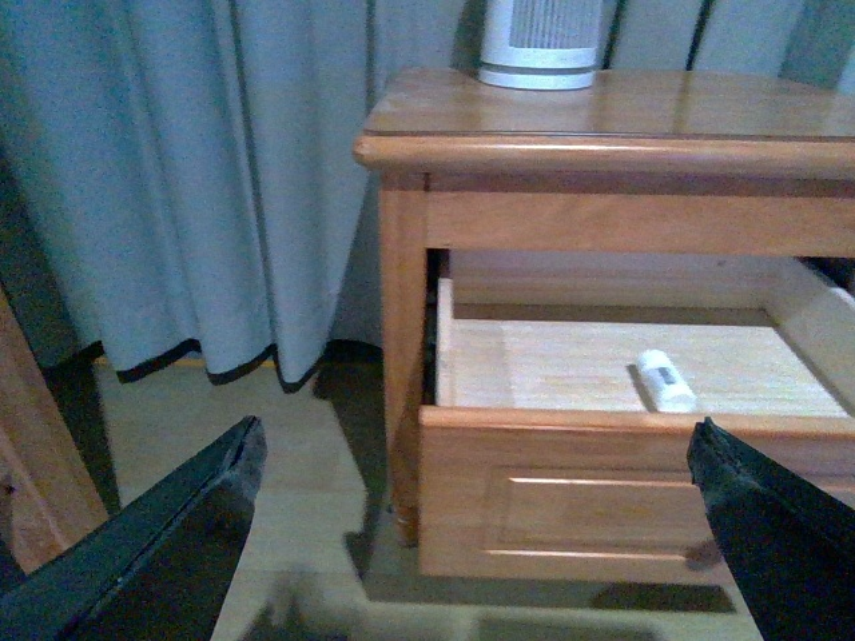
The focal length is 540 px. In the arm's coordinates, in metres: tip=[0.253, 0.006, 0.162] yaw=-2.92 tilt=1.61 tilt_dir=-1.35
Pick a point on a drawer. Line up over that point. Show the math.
Drawer: pixel (627, 468)
Going straight down, the gripper lands: below the image
Offset right in the image ≈ 0.108 m
Offset up in the image ≈ 0.153 m
Image right, in the arm's axes = (cos(yaw), sin(yaw)) = (cos(-2.92), sin(-2.92)) = (-0.976, -0.220)
Image up, in the arm's axes = (-sin(yaw), cos(yaw)) = (0.220, -0.976)
Move = offset right × image right + offset up × image up = 0.108 × (-0.976, -0.220) + 0.153 × (0.220, -0.976) = (-0.072, -0.173) m
Goal = tip + move = (0.253, 0.006) + (-0.072, -0.173) = (0.181, -0.167) m
Distance to move = √((-0.072)² + (-0.173)²) = 0.187 m
Lined up to begin with (within 0.02 m)? 0.187 ≥ 0.02, so no
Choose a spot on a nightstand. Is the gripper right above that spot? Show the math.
Nightstand: pixel (402, 307)
Going straight down, the gripper lands: below the image
Offset right in the image ≈ -0.026 m
Offset up in the image ≈ 0.296 m
Image right, in the arm's axes = (cos(yaw), sin(yaw)) = (cos(-2.92), sin(-2.92)) = (-0.976, -0.220)
Image up, in the arm's axes = (-sin(yaw), cos(yaw)) = (0.220, -0.976)
Move = offset right × image right + offset up × image up = -0.026 × (-0.976, -0.220) + 0.296 × (0.220, -0.976) = (0.090, -0.283) m
Goal = tip + move = (0.253, 0.006) + (0.090, -0.283) = (0.343, -0.277) m
Distance to move = √(0.090² + (-0.283)²) = 0.297 m
Lined up (within 0.02 m)? 0.297 ≥ 0.02, so no
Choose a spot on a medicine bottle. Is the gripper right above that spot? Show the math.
Medicine bottle: pixel (663, 381)
Going straight down, the gripper lands: below the image
Offset right in the image ≈ 0.176 m
Offset up in the image ≈ 0.264 m
Image right, in the arm's axes = (cos(yaw), sin(yaw)) = (cos(-2.92), sin(-2.92)) = (-0.976, -0.220)
Image up, in the arm's axes = (-sin(yaw), cos(yaw)) = (0.220, -0.976)
Move = offset right × image right + offset up × image up = 0.176 × (-0.976, -0.220) + 0.264 × (0.220, -0.976) = (-0.114, -0.296) m
Goal = tip + move = (0.253, 0.006) + (-0.114, -0.296) = (0.139, -0.290) m
Distance to move = √((-0.114)² + (-0.296)²) = 0.317 m
Lined up (within 0.02 m)? 0.317 ≥ 0.02, so no
